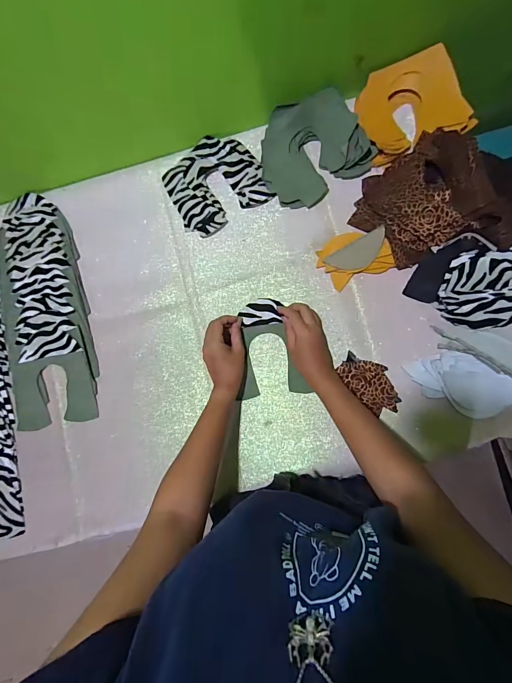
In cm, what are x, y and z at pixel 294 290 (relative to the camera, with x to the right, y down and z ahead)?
(6.4, -8.4, 55.6)

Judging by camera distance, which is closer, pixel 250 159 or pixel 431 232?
pixel 431 232

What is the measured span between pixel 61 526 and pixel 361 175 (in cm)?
75.1

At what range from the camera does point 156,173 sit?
0.61 meters

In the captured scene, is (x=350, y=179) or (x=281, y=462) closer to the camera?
(x=281, y=462)

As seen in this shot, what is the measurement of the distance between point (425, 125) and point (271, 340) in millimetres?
420

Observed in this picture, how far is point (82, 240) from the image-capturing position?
23.81 inches

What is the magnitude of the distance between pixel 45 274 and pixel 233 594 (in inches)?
23.10

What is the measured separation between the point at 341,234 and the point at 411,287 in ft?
0.46

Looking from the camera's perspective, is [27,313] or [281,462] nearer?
[281,462]

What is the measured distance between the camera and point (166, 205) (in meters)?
0.60

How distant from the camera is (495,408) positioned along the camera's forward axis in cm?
48.3

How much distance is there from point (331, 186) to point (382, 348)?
28.6 centimetres

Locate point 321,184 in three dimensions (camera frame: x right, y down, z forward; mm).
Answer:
(110, -261, 557)

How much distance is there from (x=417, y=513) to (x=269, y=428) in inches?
9.62

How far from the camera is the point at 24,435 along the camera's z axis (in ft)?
1.85

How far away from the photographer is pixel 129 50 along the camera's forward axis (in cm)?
50.7

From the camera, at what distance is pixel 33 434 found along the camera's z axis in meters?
0.56

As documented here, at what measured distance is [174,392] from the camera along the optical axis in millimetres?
547

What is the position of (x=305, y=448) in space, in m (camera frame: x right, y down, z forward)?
(0.077, 0.165, 0.515)

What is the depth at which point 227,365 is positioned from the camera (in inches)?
19.77
